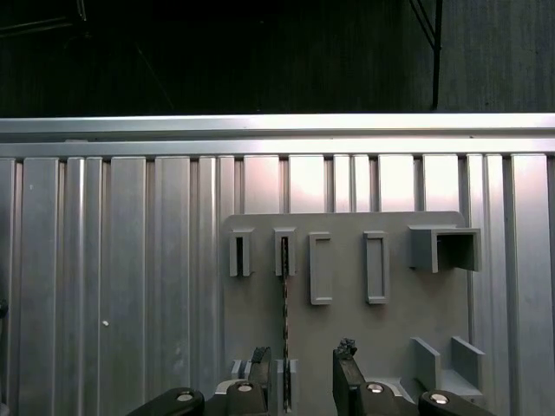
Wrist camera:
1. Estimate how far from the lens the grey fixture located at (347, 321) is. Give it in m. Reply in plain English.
Close to 0.292 meters.
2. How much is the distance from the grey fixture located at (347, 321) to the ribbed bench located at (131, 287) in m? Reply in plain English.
0.190 meters
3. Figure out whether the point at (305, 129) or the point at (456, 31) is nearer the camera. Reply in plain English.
Going with the point at (305, 129).
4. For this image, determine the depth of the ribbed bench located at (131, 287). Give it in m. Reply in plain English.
0.301 meters from the camera.
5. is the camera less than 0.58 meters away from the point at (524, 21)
no
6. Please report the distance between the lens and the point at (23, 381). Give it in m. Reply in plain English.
Maybe 0.298 meters.
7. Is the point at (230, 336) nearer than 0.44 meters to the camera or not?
yes
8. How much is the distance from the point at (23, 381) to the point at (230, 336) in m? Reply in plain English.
Close to 0.186 meters.
